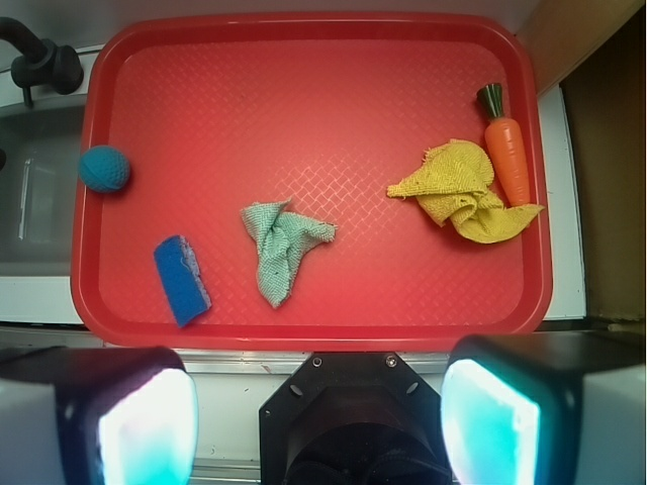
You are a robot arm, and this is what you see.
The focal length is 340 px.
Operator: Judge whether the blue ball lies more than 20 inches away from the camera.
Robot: no
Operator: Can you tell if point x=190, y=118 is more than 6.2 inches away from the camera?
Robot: yes
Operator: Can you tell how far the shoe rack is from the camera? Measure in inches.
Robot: not in view
